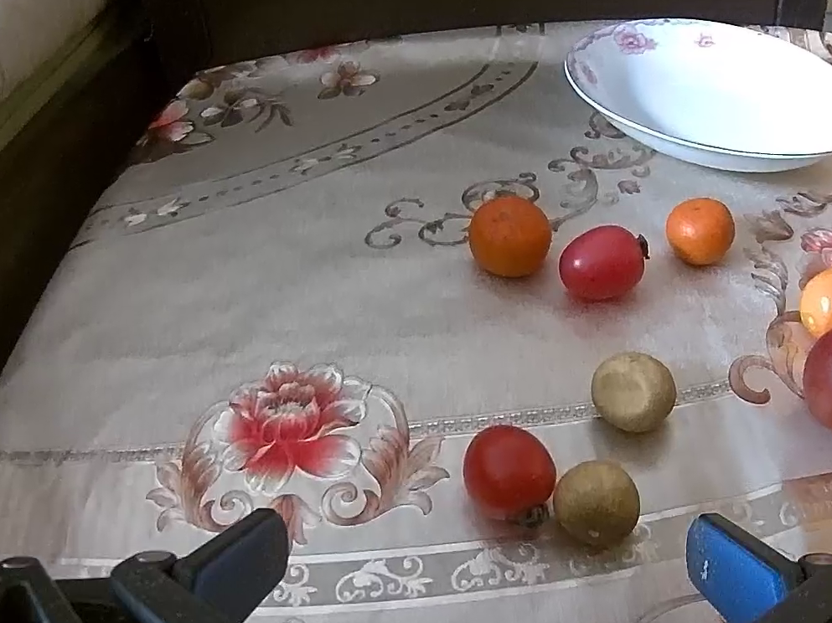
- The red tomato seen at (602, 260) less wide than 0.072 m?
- yep
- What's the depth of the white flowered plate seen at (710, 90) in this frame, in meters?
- approximately 0.355 m
